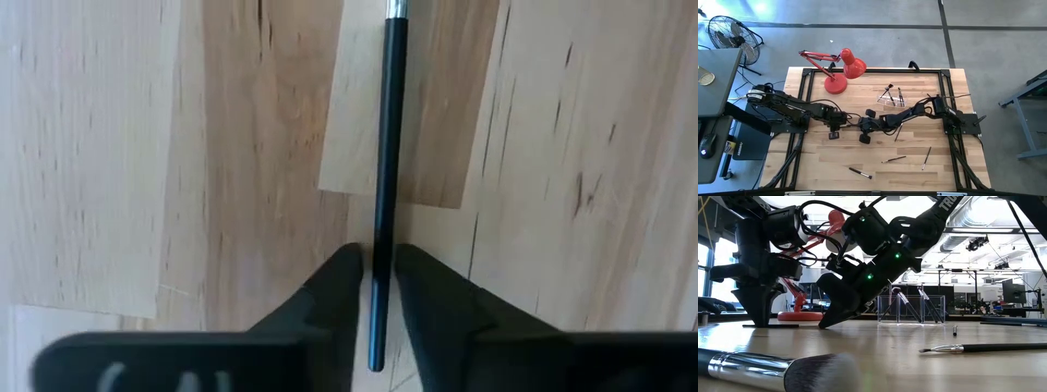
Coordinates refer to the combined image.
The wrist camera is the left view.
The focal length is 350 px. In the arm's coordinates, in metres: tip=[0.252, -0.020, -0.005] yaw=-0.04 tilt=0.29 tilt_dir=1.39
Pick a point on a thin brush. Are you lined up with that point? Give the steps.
Thin brush: at (383, 164)
Where the gripper would land: (384, 261)
Error right in the image ≈ -0.001 m
Error up in the image ≈ 0.030 m
Image right, in the arm's axes = (cos(yaw), sin(yaw)) = (cos(-0.04), sin(-0.04)) = (0.999, -0.040)
Image up, in the arm's axes = (-sin(yaw), cos(yaw)) = (0.040, 0.999)
Move = error right · image right + error up · image up = -0.001 · (0.999, -0.040) + 0.030 · (0.040, 0.999) = (0.000, 0.030) m
Goal = tip + move = (0.252, -0.020) + (0.000, 0.030) = (0.252, 0.010) m
Length of the move = √(0.000² + 0.030²) = 0.030 m
Lined up (within 0.02 m)? 0.030 ≥ 0.02, so no
